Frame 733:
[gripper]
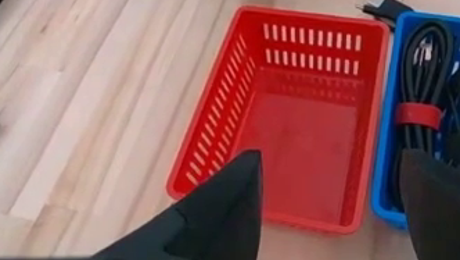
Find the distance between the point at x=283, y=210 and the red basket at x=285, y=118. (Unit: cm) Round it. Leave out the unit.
7
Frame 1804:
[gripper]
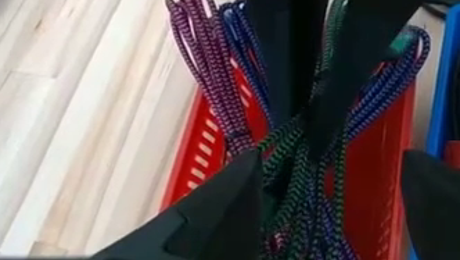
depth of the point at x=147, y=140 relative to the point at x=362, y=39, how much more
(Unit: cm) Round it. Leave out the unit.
20
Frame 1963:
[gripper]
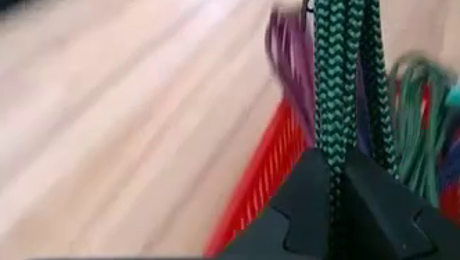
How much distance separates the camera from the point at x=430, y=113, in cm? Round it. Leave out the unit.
18
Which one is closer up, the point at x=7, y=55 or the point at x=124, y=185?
point at x=124, y=185
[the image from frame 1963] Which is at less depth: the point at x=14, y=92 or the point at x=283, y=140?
point at x=283, y=140
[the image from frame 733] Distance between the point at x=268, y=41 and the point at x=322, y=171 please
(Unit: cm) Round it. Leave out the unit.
11
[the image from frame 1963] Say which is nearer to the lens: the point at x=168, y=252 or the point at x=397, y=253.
point at x=397, y=253
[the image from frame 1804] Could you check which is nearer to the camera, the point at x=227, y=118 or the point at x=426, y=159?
point at x=426, y=159
